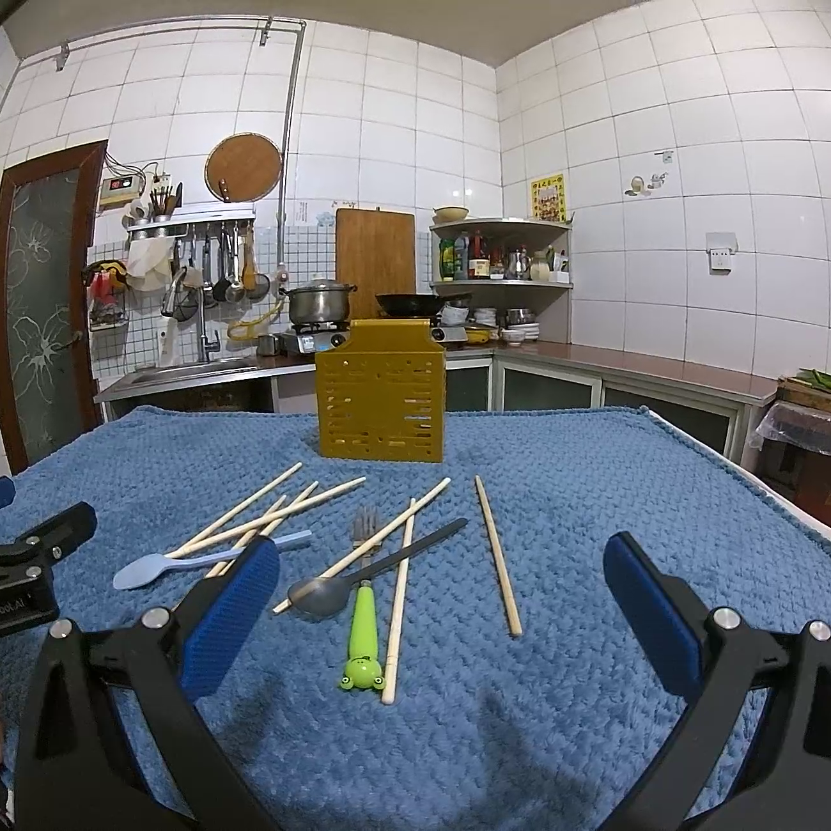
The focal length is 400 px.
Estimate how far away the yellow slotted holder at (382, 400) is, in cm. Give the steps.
Physical size ≈ 15.3 cm
Edge pixels: (316, 390), (445, 390)
Size in pixels = 445 − 316 = 129 px
Depth = focal length × physical size ÷ size in pixels = 400 × 15.3 ÷ 129 = 47.4 cm
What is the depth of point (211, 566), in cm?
25.0
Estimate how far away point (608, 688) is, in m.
0.158
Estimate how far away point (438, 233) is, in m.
1.988
